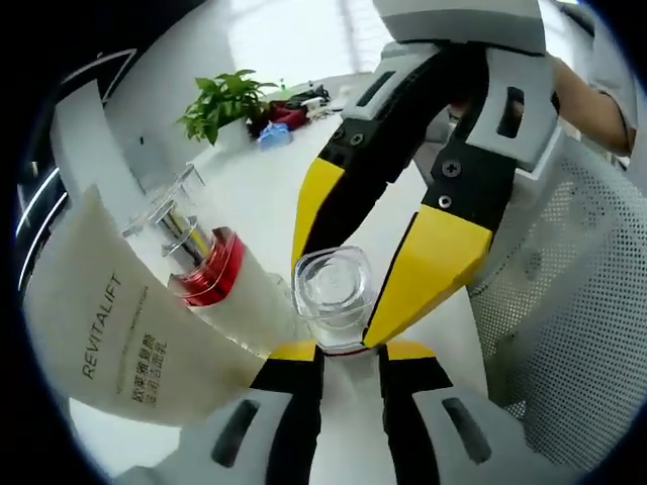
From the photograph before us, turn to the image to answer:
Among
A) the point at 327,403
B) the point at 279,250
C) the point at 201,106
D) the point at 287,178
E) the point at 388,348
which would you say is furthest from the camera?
the point at 201,106

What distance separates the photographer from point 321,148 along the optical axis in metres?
0.498

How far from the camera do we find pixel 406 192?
0.301 meters

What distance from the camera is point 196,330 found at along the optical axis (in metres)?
0.063

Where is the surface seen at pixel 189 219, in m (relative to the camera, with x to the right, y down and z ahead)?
(-0.063, -0.011, 0.070)

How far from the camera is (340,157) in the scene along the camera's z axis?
77 millimetres

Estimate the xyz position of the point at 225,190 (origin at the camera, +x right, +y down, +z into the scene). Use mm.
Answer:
(-290, -140, 452)

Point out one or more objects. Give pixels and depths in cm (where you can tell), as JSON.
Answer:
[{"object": "white mesh chair", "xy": [571, 293]}, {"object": "white REVITALIFT tube", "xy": [106, 333]}, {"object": "potted plant", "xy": [224, 104], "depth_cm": 51.7}, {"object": "small clear-capped jar", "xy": [330, 286]}]

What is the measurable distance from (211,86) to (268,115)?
0.289m

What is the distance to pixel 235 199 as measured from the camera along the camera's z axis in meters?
0.400

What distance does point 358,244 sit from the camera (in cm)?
24.9

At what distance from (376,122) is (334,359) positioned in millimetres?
171

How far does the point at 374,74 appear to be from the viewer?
77 mm

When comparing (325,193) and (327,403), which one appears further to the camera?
(327,403)

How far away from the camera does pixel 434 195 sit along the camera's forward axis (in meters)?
0.051

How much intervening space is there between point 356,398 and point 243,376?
0.101 metres

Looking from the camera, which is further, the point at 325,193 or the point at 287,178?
the point at 287,178

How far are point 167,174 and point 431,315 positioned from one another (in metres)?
3.232
